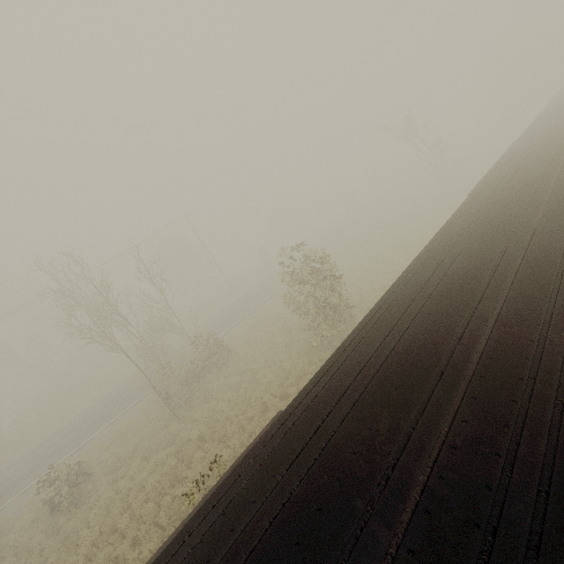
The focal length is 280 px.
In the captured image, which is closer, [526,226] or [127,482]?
[526,226]

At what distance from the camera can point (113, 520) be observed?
1153 centimetres

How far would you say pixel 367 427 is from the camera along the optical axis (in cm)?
338

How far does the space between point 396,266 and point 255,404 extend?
1329cm

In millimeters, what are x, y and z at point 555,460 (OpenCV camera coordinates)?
(2382, 1554, 2455)

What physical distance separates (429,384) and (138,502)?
1408cm

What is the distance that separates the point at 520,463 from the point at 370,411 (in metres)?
1.46

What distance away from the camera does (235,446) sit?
12.0 metres

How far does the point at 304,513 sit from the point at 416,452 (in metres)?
1.30

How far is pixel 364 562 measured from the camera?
2322 millimetres

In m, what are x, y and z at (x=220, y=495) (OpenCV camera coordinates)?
(-0.81, 2.83, 3.74)

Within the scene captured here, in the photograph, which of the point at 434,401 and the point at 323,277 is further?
the point at 323,277

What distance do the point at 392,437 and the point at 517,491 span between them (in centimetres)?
107

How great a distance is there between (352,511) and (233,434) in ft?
37.4

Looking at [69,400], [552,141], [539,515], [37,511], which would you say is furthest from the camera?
[69,400]

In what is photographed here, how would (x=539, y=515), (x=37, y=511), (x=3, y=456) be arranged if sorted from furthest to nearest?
(x=3, y=456)
(x=37, y=511)
(x=539, y=515)

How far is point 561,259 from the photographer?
15.0 ft

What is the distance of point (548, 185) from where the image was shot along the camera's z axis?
715 centimetres

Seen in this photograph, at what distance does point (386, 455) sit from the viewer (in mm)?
2996

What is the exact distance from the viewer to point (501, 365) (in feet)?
11.1

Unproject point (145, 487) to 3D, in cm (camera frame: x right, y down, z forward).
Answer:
(-596, 901, 1234)

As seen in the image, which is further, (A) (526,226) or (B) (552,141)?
(B) (552,141)
